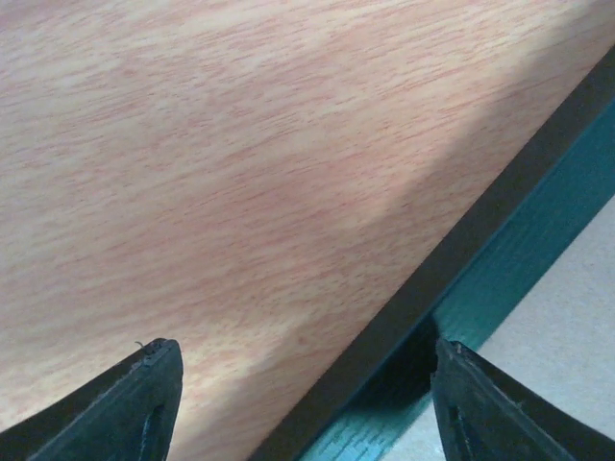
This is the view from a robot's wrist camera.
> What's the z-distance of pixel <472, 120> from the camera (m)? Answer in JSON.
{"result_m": 0.122}
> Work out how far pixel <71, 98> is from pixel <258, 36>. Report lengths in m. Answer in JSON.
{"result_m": 0.061}
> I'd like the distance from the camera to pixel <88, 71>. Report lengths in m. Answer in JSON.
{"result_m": 0.116}
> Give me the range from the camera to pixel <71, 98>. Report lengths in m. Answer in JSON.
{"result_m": 0.116}
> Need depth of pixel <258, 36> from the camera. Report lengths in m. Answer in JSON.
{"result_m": 0.118}
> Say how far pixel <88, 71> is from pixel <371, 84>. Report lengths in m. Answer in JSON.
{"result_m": 0.089}
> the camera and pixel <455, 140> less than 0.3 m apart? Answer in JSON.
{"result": true}
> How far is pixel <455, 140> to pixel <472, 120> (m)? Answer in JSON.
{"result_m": 0.009}
